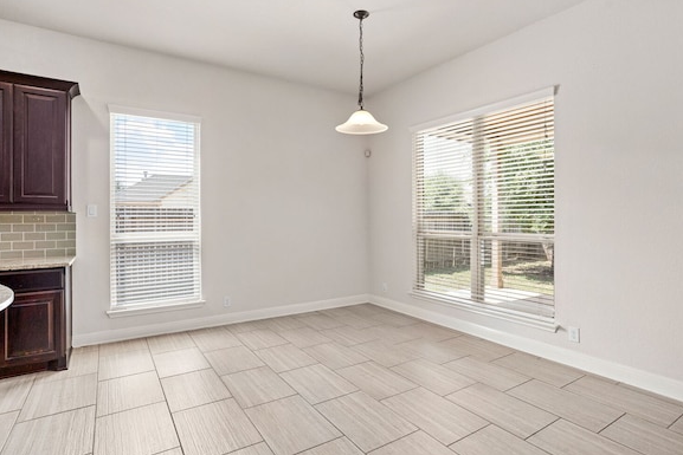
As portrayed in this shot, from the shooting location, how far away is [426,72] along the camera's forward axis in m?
4.67

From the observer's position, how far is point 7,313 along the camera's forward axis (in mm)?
3153

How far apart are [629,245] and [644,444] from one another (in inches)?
55.4

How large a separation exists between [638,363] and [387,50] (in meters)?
3.59

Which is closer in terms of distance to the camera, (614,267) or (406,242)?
(614,267)

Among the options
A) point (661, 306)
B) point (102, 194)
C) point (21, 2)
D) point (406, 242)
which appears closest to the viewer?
point (661, 306)

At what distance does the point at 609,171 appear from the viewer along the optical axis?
2.99 m

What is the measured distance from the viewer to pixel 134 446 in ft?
7.35

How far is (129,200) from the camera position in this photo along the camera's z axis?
13.6 feet

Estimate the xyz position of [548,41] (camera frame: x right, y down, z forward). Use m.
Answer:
(1.84, -1.65, 3.37)

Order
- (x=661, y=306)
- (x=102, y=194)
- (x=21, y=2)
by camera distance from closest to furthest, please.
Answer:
(x=661, y=306) < (x=21, y=2) < (x=102, y=194)

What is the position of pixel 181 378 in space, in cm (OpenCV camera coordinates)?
(-126, 120, 316)

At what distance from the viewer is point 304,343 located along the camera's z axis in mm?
3981

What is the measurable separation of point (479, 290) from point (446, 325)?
621mm

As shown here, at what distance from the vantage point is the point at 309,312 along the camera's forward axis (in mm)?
5232

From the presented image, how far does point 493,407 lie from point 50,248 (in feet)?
13.6

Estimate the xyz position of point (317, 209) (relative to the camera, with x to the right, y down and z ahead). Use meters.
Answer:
(-0.32, -0.24, 5.36)

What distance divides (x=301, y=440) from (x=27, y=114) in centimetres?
347

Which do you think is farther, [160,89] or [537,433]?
[160,89]

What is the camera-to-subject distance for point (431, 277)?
4766 millimetres

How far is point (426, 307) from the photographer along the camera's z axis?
4.77m

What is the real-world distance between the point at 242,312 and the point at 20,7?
3559mm

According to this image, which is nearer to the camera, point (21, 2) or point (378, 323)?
point (21, 2)
